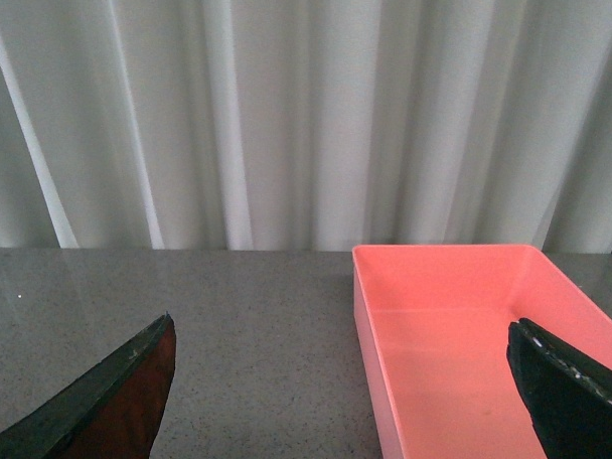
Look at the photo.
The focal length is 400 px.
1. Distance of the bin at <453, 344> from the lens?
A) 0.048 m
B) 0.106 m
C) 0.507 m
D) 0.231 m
C
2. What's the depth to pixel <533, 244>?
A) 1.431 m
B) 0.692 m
B
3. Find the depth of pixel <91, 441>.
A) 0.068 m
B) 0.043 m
A
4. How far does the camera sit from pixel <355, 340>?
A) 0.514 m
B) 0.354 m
A
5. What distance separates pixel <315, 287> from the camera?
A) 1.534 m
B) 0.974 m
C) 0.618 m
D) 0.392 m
C
